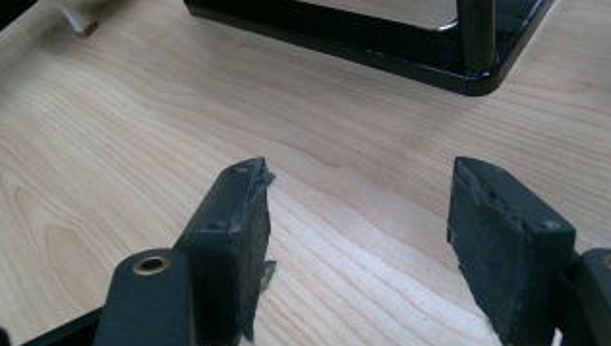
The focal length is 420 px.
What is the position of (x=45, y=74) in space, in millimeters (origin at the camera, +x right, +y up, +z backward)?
(-236, 90, -391)

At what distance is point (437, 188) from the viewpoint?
7.67 inches

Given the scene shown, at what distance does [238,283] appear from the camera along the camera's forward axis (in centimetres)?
7.3

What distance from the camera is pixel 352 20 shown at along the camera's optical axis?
0.265m

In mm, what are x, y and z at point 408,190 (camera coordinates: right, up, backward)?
(50, -8, -200)

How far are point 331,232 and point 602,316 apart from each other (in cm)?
14.8

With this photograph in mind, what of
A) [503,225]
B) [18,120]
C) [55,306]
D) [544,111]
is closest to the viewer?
[503,225]

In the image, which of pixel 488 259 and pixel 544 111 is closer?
pixel 488 259

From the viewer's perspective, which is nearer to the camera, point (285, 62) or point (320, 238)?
point (320, 238)

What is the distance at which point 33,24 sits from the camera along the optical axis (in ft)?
1.519

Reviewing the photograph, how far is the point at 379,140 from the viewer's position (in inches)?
8.72

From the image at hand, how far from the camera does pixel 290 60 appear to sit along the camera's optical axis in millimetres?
281

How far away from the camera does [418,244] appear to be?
0.604ft

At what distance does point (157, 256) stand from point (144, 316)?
14 millimetres

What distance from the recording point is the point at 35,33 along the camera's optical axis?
447 millimetres

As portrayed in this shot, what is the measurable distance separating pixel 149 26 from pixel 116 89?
74 mm

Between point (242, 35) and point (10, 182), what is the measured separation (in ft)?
0.664

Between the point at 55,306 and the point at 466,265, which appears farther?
the point at 55,306

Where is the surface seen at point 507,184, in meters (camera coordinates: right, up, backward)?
(0.042, -0.002, -0.084)

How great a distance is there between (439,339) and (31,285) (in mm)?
233

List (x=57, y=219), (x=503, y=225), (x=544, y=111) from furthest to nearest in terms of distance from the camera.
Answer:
(x=57, y=219), (x=544, y=111), (x=503, y=225)

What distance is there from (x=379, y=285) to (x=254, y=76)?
6.66 inches

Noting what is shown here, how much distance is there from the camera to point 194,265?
7.2cm
